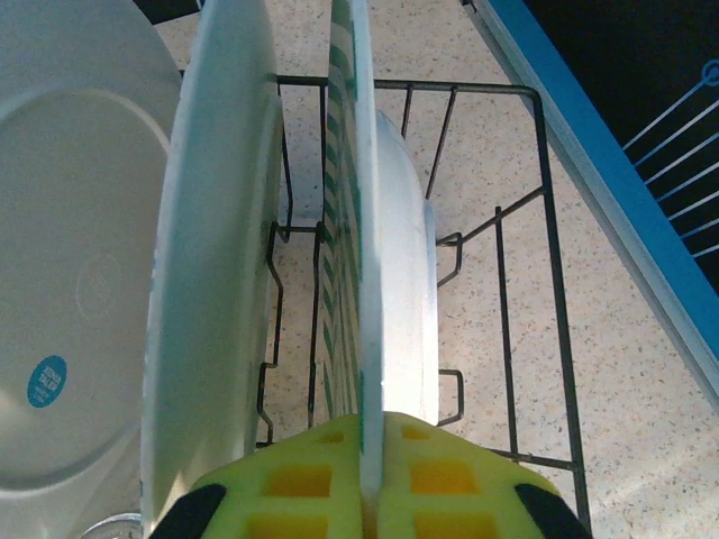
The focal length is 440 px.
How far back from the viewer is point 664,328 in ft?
1.126

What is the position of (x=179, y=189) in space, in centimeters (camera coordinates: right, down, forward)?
(-3.5, -1.6, 8.3)

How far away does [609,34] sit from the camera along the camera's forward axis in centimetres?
36.3

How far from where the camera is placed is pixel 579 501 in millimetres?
192

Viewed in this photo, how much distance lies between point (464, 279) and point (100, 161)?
25.4 cm

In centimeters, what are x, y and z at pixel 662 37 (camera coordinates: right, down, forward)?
(22.4, -17.6, 32.4)

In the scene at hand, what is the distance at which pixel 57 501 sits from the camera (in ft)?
0.587

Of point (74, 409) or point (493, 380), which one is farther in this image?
point (493, 380)

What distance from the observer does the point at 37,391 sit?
0.527 feet

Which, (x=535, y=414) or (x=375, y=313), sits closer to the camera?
(x=375, y=313)

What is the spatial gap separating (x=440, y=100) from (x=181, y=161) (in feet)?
1.134

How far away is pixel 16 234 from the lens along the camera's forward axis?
0.142 meters

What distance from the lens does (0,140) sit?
131 millimetres

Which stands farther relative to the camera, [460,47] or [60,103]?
[460,47]

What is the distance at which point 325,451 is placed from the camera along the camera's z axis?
0.239 ft

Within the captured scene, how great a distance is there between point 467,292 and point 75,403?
0.259m

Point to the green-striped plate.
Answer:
(362, 225)

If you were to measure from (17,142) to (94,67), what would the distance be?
0.051 metres
